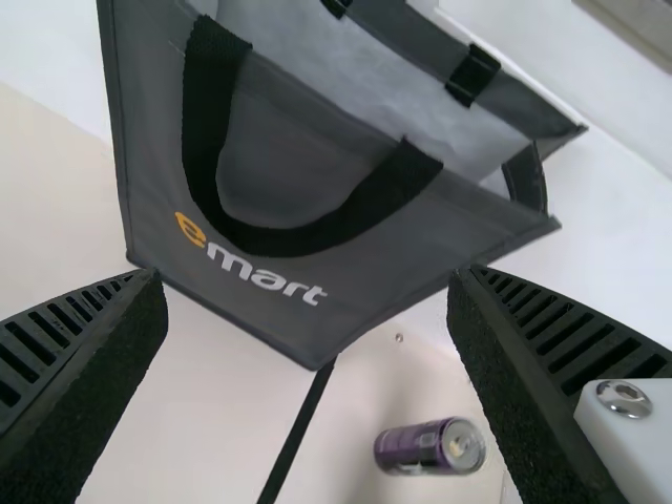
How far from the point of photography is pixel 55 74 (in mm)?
518

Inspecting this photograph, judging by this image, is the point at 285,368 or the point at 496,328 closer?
the point at 496,328

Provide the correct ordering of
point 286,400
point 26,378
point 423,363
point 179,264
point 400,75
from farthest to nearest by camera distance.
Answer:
point 423,363
point 286,400
point 179,264
point 400,75
point 26,378

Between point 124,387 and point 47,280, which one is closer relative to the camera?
point 124,387

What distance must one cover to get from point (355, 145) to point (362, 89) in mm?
136

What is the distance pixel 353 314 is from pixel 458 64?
23.1cm

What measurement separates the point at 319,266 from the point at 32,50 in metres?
0.478

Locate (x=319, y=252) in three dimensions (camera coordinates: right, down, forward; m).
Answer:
(-0.012, 0.001, 0.287)

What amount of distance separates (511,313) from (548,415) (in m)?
0.031

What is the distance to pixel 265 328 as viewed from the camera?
1.652ft

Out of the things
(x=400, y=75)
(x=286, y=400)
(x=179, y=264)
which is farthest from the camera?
(x=286, y=400)

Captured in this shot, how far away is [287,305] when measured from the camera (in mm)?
416

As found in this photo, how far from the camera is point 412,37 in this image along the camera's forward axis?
0.304 m

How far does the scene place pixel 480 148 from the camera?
34.1 cm

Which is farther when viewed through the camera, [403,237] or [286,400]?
[286,400]

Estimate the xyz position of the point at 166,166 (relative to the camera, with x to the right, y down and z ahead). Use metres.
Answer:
(-0.129, -0.064, 0.310)

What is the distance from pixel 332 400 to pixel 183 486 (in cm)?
20.1

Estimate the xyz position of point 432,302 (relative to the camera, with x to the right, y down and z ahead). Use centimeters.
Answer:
(13.3, 7.2, 57.6)

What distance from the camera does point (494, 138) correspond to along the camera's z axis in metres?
0.332

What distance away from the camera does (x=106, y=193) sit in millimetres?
555

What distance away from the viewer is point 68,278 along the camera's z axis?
0.490 metres

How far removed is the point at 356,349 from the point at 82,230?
398 millimetres

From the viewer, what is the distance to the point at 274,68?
201 millimetres
